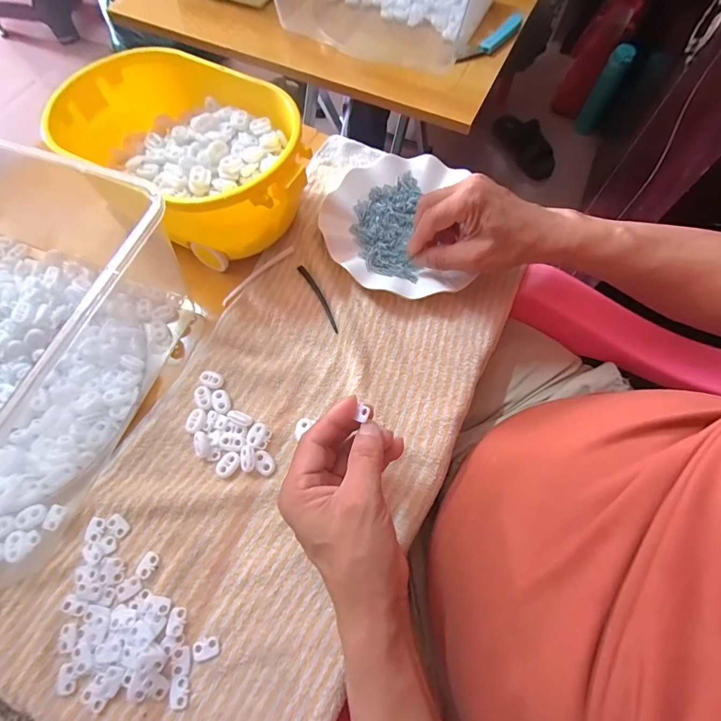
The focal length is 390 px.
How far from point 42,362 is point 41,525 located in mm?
166

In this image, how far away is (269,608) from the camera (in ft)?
0.98

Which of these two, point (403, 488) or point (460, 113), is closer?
point (403, 488)

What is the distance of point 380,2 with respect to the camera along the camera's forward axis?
610mm

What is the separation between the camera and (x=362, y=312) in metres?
0.40

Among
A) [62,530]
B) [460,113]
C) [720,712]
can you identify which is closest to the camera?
[720,712]

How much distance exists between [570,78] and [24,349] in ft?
5.19

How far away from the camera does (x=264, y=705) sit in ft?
0.91

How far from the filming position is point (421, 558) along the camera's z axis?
354 millimetres

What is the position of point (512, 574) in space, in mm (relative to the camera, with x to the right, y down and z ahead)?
(94, 131, 242)

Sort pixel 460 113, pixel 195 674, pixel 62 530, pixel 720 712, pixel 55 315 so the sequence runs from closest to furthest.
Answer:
1. pixel 720 712
2. pixel 195 674
3. pixel 62 530
4. pixel 55 315
5. pixel 460 113

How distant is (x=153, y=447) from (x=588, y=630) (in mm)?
335

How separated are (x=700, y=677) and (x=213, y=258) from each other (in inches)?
17.47

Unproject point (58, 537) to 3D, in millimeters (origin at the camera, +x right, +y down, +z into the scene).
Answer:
(-239, 140, 311)

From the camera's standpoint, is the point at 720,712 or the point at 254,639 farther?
the point at 254,639

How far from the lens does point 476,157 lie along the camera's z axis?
45.57 inches

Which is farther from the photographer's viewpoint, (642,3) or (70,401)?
(642,3)

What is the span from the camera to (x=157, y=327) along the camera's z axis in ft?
1.21

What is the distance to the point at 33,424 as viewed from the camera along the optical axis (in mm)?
343

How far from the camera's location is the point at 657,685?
6.71 inches

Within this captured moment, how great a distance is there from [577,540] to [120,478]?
344mm

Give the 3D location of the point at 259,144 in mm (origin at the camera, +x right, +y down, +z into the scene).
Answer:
(-100, -215, 392)

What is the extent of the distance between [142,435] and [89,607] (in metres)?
0.13
